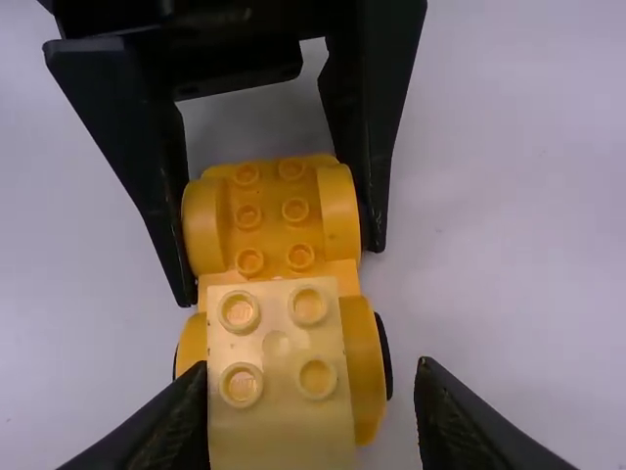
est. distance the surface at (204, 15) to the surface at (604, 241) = 16cm
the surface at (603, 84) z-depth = 17cm
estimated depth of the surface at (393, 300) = 14cm
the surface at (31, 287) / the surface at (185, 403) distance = 11cm
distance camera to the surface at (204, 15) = 10cm
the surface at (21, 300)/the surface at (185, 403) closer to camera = the surface at (185, 403)
